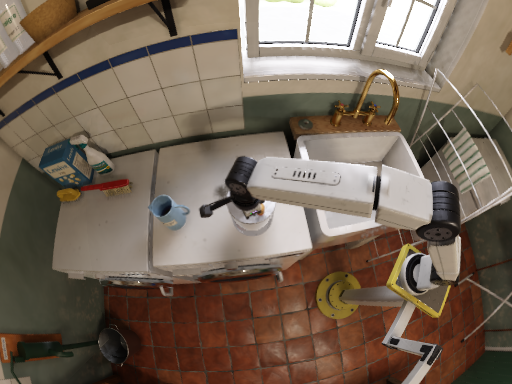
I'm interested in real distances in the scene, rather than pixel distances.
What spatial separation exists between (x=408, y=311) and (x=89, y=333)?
194.5 centimetres

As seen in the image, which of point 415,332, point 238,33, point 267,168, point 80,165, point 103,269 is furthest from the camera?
point 415,332

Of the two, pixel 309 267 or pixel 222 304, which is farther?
pixel 309 267

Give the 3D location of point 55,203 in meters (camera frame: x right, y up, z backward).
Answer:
(-1.380, -0.079, -1.039)

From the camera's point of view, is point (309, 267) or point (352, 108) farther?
point (309, 267)

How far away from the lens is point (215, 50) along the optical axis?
60.1cm

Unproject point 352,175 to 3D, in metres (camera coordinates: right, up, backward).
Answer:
(0.139, 0.024, -0.291)

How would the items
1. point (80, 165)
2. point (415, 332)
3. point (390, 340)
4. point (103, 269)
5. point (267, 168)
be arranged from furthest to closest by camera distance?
point (415, 332)
point (80, 165)
point (103, 269)
point (390, 340)
point (267, 168)

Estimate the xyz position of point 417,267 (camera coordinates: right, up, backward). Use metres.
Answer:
(0.500, -0.234, -0.513)

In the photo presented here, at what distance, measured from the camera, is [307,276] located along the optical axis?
4.869 feet

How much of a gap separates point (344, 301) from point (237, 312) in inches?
29.27

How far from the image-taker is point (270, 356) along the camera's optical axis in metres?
1.224

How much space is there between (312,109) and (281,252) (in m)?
0.636

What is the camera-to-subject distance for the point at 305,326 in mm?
1318

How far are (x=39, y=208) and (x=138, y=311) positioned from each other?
3.459ft

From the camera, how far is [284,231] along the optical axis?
30.55 inches

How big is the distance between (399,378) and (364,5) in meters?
2.448

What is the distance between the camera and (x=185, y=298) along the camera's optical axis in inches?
55.68

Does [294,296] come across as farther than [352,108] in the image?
Yes

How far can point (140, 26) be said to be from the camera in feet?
1.506

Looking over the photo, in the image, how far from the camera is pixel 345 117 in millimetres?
952

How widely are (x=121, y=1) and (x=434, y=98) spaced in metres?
1.405

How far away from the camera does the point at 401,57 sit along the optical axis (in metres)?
0.753
